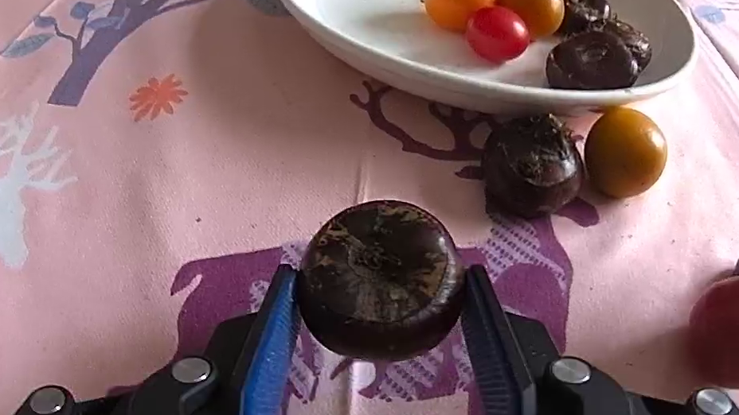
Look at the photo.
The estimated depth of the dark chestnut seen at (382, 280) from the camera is 11.1 cm.
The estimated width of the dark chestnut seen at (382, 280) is 3.8 cm.
